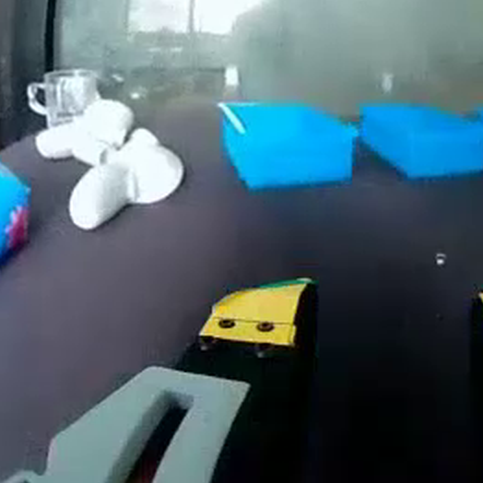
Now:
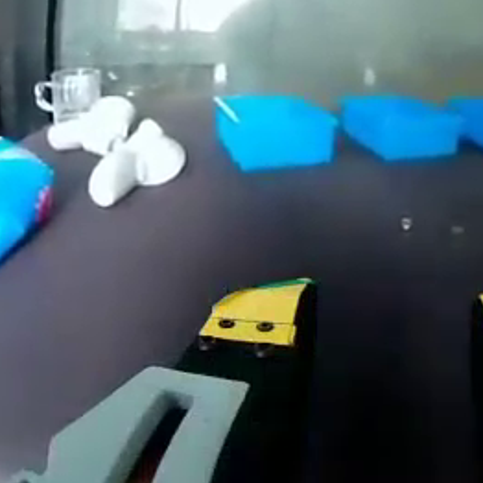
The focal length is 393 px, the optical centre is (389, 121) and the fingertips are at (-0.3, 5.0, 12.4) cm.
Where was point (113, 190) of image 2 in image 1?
[98, 210]
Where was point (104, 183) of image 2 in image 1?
[87, 202]
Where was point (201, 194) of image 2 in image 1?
[202, 213]
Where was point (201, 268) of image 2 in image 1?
[200, 296]
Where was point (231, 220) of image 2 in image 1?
[232, 250]
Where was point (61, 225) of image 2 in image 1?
[40, 249]
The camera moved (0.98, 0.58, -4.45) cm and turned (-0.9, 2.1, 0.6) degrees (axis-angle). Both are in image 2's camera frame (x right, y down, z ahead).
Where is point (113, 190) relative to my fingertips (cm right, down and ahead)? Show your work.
Same point in image 1: (98, 210)
Lens distortion: too large to triangulate
Depth: about 26.1 cm
Right of the camera: about -22.7 cm
Down from the camera: about 5.7 cm
From the fingertips = (right, down, depth) - fingertips = (-22.7, 5.7, 26.1) - (-0.3, 5.0, 12.4) = (-22.4, 0.7, 13.7) cm
Between the fingers? no
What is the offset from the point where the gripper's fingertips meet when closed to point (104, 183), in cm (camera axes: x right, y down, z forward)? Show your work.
Same point in image 1: (87, 202)
Lens distortion: too large to triangulate
Depth: about 25.5 cm
Right of the camera: about -23.2 cm
Down from the camera: about 5.1 cm
From the fingertips = (right, down, depth) - fingertips = (-23.2, 5.1, 25.5) - (-0.3, 5.0, 12.4) = (-22.9, 0.1, 13.1) cm
Between the fingers? no
